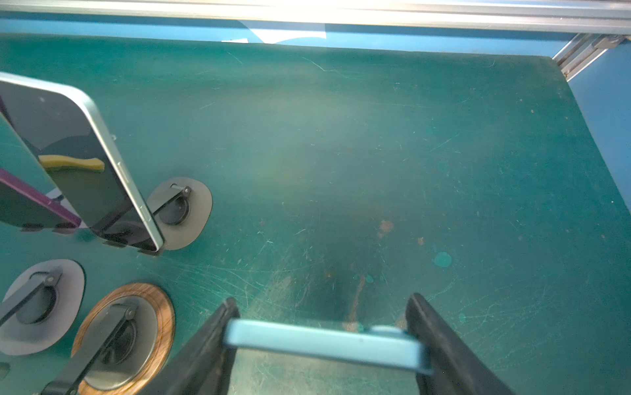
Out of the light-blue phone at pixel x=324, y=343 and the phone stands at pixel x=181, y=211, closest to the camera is the light-blue phone.
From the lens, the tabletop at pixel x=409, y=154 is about 0.30 meters away.
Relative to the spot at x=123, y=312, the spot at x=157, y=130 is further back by 0.10 meters.
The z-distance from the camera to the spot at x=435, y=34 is 0.35 meters.
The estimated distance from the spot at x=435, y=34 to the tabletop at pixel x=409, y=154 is 0.20 meters.
